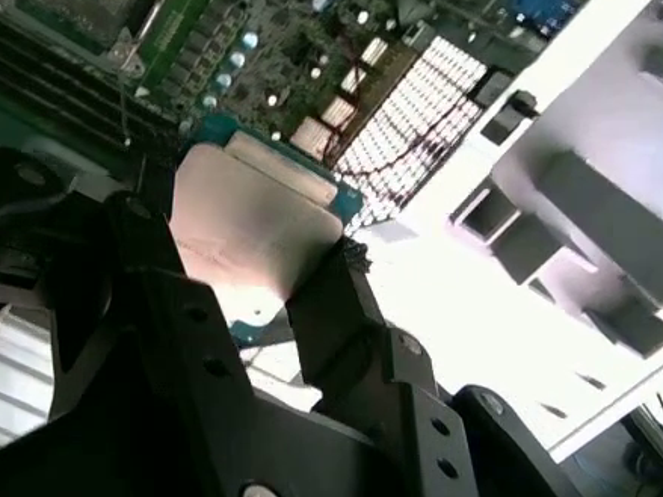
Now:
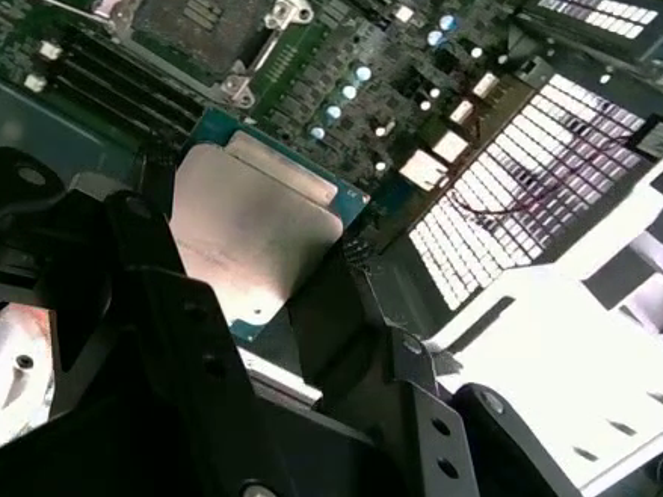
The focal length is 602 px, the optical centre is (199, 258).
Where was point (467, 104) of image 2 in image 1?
[361, 73]
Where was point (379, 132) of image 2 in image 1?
[272, 101]
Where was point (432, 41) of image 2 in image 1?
[318, 6]
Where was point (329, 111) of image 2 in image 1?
[219, 79]
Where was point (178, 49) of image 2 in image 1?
[63, 16]
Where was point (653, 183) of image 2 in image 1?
[483, 132]
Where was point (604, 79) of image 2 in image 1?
[471, 38]
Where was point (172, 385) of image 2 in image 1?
on the gripper
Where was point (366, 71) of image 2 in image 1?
[252, 38]
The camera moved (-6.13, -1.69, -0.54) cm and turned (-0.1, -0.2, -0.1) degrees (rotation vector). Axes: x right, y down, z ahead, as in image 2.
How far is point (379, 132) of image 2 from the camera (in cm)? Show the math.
Match in image 1: (272, 101)
Lens distortion: small
Without the rotation = (272, 101) rotated by (0.1, 0.2, 0.1) degrees = (274, 100)
Disparity in x = 274 - 379 = -105 px
Pixels from centre = 274 - 199 = 75 px
Depth = (focal length * move right - pixels from centre * move ahead) / disparity = (602 * (-6.13) - 75 * (-0.54)) / (-105) = (-3690.26 - (-40.5)) / (-105) = -3649.76 / (-105) = 34.8 cm
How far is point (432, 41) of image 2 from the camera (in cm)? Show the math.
Match in image 1: (318, 6)
Lens distortion: small
Without the rotation = (318, 6) rotated by (0.1, 0.2, 0.1) degrees = (321, 5)
Disparity in x = 321 - 432 = -111 px
Pixels from centre = 321 - 199 = 122 px
Depth = (focal length * move right - pixels from centre * move ahead) / disparity = (602 * (-6.13) - 122 * (-0.54)) / (-111) = (-3690.26 - (-65.88)) / (-111) = -3624.38 / (-111) = 32.7 cm
